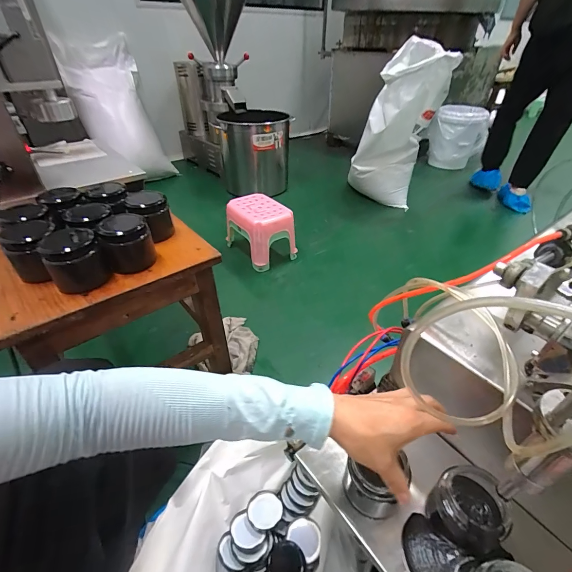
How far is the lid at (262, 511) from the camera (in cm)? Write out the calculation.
Endpoints: (264, 491), (264, 531)
Real size ≈ 7.5 cm
Size in pixels = 531 - 491 = 40 px
Focal length ≈ 310 px
Distance = focal length × real size / size in pixels = 310 × 7.5 / 40 = 58.1 cm
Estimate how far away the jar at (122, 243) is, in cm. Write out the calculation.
Endpoints: (117, 214), (136, 273)
Real size ≈ 9.2 cm
Size in pixels = √((136 - 117)² + (273 - 214)²) = 62 px
Distance = focal length × real size / size in pixels = 310 × 9.2 / 62 = 46.0 cm
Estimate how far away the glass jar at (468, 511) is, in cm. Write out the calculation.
Endpoints: (436, 482), (508, 536)
Real size ≈ 9.5 cm
Size in pixels = √((508 - 436)² + (536 - 482)²) = 90 px
Distance = focal length × real size / size in pixels = 310 × 9.5 / 90 = 32.7 cm
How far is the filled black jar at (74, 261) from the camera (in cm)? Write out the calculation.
Endpoints: (60, 228), (89, 292)
Real size ≈ 9.5 cm
Size in pixels = √((89 - 60)² + (292 - 228)²) = 70 px
Distance = focal length × real size / size in pixels = 310 × 9.5 / 70 = 42.1 cm
